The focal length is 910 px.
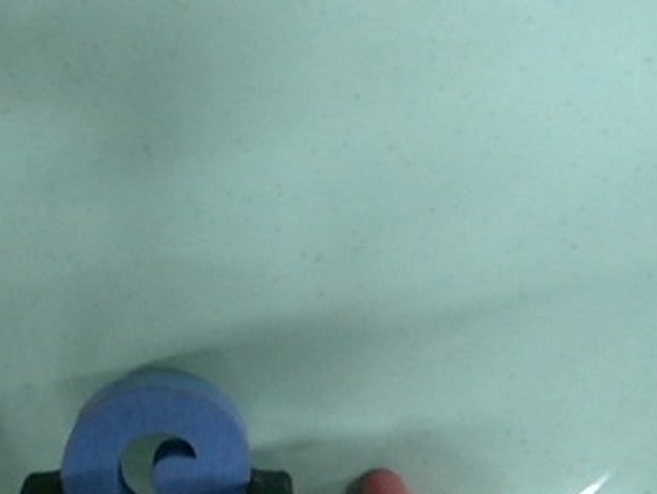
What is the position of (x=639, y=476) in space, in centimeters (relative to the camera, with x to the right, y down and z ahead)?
(5.5, 4.1, 17.4)

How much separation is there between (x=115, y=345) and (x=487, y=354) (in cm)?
6.5

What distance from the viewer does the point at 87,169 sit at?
0.144 meters

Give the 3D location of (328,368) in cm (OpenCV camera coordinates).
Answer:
(-0.1, 2.1, 16.2)

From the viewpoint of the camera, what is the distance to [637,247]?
0.158m

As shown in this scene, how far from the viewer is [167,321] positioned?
156 millimetres

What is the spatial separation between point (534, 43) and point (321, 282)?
0.051 metres

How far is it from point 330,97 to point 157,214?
0.112 ft

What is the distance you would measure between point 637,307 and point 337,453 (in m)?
0.058

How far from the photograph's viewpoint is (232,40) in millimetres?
138

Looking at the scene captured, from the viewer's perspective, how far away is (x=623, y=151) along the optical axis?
0.497ft

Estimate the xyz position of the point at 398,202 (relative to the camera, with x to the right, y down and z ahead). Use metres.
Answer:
(0.011, -0.007, 0.151)

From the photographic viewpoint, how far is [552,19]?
14.2 cm

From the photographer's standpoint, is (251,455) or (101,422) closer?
(101,422)

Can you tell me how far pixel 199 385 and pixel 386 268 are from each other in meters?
0.038

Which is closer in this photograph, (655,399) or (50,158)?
(50,158)

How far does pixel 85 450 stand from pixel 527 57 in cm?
9.4

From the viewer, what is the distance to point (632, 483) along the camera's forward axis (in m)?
0.175

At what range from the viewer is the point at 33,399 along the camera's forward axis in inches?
6.22

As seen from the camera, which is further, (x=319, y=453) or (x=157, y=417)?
(x=319, y=453)

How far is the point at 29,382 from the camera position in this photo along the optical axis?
0.157 m
